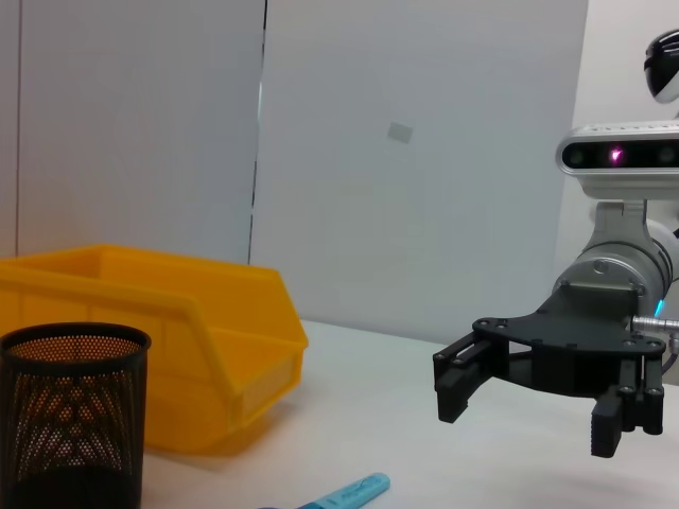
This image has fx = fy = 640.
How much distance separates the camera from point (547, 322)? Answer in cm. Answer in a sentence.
From the viewpoint of this photo, point (547, 322) is 40.3cm away.
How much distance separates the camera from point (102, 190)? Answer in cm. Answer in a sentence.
From the viewpoint of this photo, point (102, 190) is 61.4cm away.
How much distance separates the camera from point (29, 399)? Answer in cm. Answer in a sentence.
From the viewpoint of this photo, point (29, 399) is 34.2cm away.
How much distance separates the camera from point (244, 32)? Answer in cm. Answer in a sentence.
From the viewpoint of this photo, point (244, 32) is 82.3cm away.
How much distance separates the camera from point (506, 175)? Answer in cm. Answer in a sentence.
From the viewpoint of this photo, point (506, 175) is 80.3cm away.
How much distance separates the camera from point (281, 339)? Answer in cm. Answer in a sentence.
From the viewpoint of this photo, point (281, 339) is 56.5cm away.
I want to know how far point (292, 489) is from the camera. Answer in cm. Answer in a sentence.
Relative to the camera, point (292, 489) sits at a depth of 43.7cm.
